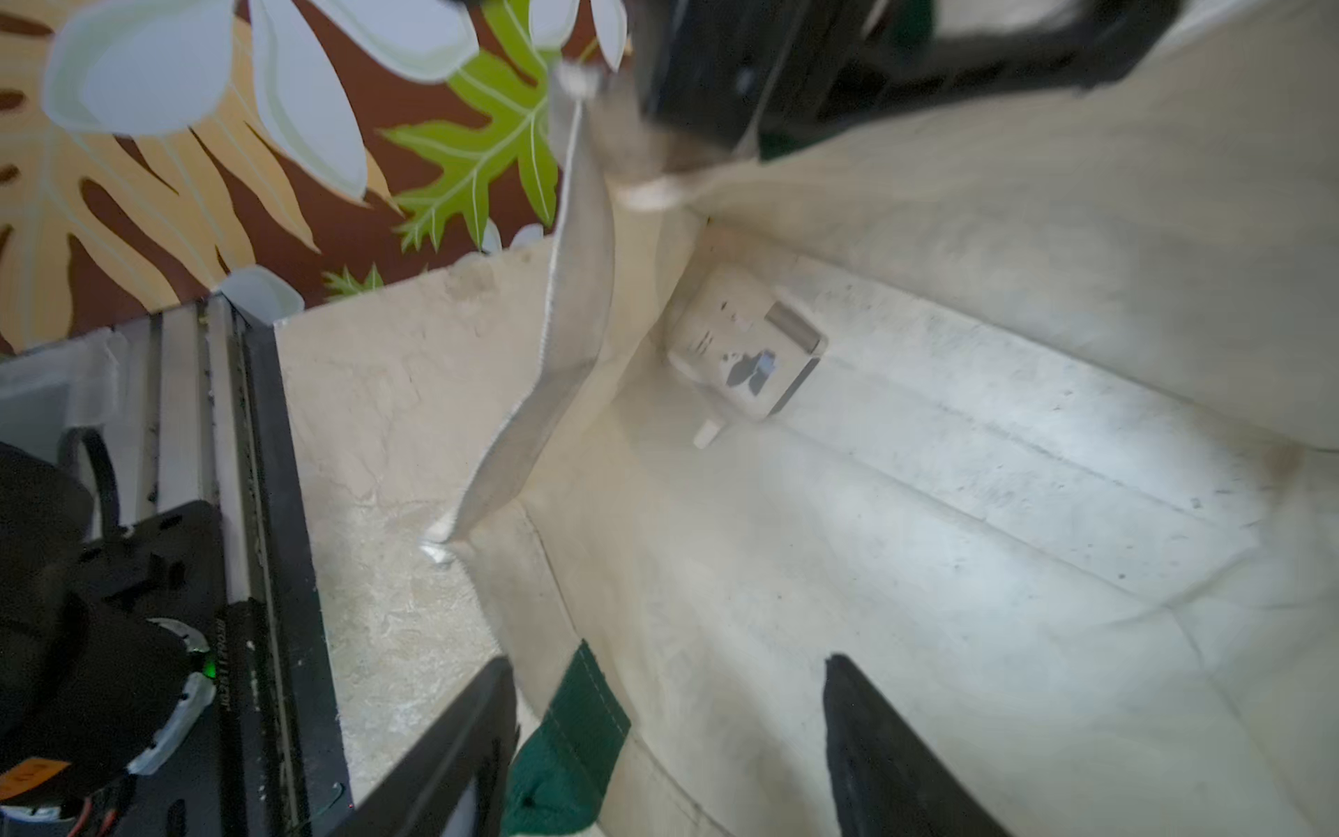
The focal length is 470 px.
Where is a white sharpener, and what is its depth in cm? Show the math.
Position in the image: (743, 348)
Endpoints: (689, 304), (798, 388)
Size in the image = sqrt((798 - 689)^2 + (388 - 304)^2) = 138 px
Real size: about 8.1 cm
Distance = focal length * real size / size in the image = 470 * 8.1 / 138 = 27.6 cm
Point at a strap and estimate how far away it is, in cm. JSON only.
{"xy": [574, 725], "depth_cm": 15.6}
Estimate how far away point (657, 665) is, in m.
0.21
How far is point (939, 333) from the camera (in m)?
0.28
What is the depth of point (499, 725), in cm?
8.8
